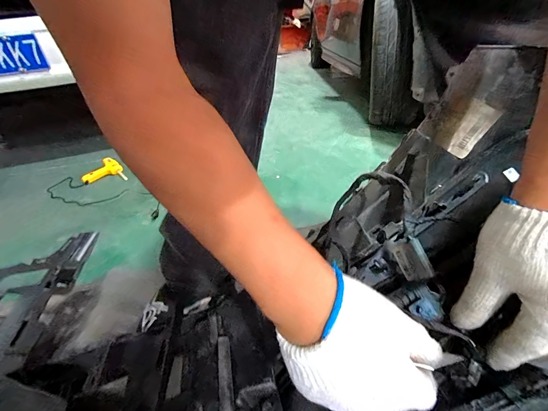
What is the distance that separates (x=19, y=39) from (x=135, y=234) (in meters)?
0.994

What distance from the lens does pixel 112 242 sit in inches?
30.46

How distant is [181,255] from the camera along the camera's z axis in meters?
0.506

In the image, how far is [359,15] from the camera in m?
1.487

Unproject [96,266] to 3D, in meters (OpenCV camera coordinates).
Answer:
(-0.446, 0.153, 0.690)

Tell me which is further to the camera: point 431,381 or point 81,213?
point 81,213

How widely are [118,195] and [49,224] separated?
0.223 meters

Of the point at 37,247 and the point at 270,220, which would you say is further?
the point at 37,247

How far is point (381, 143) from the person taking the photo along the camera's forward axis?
1.288 meters

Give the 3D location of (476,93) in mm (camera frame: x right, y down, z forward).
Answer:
(300, -166, 406)

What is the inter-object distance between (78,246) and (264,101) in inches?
17.31

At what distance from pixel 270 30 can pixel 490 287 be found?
393 millimetres

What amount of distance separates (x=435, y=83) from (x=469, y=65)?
32.34 inches

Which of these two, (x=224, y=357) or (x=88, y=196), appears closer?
(x=224, y=357)

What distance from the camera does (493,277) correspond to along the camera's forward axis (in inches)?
9.32

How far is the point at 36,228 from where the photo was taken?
2.850ft

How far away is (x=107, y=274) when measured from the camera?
2.203ft

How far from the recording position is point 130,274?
0.673 m

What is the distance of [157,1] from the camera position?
0.207 metres

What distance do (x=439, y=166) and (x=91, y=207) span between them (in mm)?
1085

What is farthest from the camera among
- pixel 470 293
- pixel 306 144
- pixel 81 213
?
pixel 306 144

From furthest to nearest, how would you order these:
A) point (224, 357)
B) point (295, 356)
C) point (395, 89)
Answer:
point (395, 89) > point (224, 357) > point (295, 356)

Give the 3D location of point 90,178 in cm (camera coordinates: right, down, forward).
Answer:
(-77.5, -11.4, 115.9)
